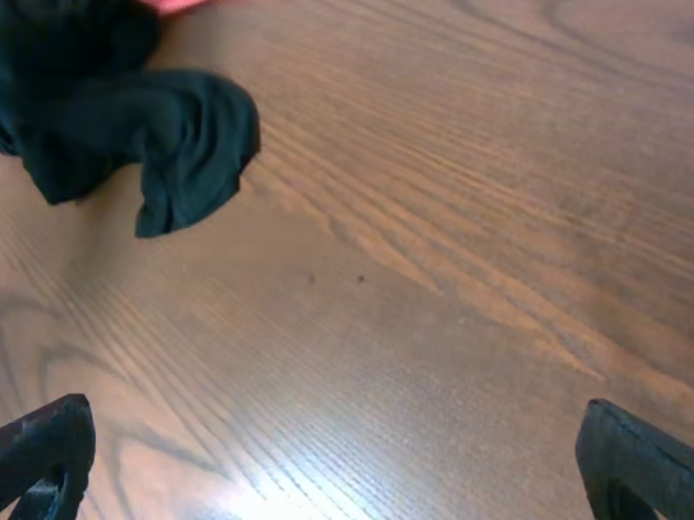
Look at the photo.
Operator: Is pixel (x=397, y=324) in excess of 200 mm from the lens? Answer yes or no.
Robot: yes
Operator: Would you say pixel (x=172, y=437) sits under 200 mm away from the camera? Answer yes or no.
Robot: no
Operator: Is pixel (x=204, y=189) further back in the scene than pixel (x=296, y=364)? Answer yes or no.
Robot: yes
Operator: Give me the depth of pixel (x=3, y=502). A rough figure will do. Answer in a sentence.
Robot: Seen from the camera, pixel (x=3, y=502) lies at a depth of 70 mm.
